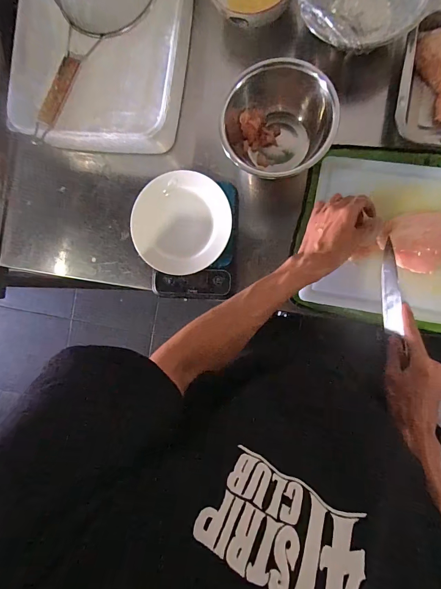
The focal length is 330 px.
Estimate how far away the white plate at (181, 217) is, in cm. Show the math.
Endpoints: (181, 170), (181, 276)
Real size ≈ 17.6 cm
Size in the image = 276 - 170 = 106 px
Depth = focal length × real size / size in the image = 330 × 17.6 / 106 = 54.8 cm
